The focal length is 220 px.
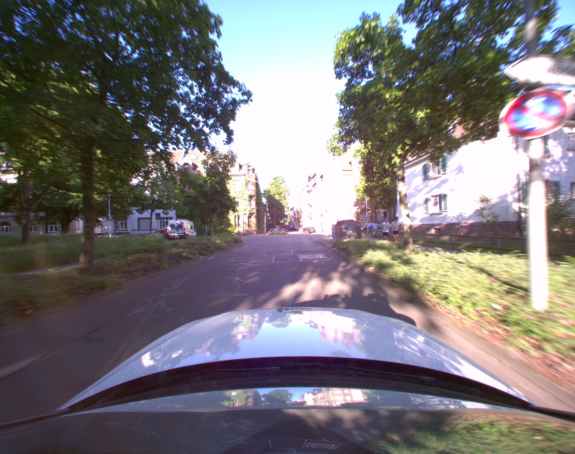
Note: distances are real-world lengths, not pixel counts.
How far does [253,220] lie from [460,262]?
39544 millimetres

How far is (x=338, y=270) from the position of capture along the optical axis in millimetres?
7333

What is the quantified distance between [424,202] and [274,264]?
15.5m

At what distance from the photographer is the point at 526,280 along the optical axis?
10.7 ft

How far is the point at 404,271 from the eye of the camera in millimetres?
5340

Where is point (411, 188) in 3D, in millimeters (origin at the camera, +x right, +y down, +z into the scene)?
(10949, -3323, 19580)

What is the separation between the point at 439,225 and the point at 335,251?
10.1 m

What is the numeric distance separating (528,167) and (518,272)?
13.3 meters

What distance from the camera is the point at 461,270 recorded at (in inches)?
163

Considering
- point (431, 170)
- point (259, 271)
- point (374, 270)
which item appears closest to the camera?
point (374, 270)

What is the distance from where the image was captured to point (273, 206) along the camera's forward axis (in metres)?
67.7

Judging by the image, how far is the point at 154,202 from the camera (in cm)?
2931

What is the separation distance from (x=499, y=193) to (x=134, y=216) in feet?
157

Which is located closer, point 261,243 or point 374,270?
point 374,270

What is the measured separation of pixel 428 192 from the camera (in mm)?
17673

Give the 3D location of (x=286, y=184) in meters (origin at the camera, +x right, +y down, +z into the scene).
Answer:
(-1.58, -12.30, 64.60)

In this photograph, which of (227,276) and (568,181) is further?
(568,181)

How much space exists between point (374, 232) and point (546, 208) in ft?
42.0

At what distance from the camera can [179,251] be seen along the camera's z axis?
10.1m

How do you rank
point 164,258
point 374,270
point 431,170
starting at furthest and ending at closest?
1. point 431,170
2. point 164,258
3. point 374,270

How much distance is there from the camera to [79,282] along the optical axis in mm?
4988

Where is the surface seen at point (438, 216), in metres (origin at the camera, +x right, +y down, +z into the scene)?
(11.43, -0.67, 16.68)

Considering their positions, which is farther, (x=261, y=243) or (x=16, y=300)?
(x=261, y=243)
